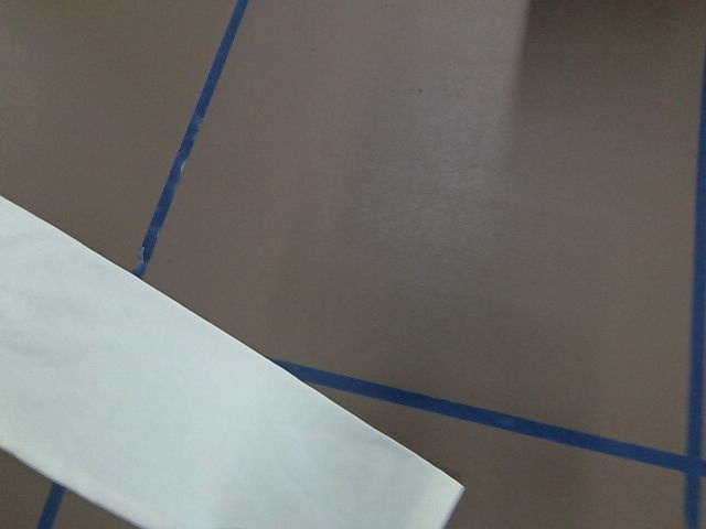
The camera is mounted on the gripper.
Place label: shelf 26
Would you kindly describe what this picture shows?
A pale, flat item lies across a brownish surface that is divided by coloured lines.
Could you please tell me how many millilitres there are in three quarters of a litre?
There are 750 millilitres in three quarters of a litre.
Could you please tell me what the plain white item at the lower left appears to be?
It appears to be a flat, smooth piece of material, possibly folded cloth.
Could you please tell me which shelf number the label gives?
The label gives shelf number 26.
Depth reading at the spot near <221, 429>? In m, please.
Close to 0.346 m.
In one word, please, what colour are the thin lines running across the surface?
Blue
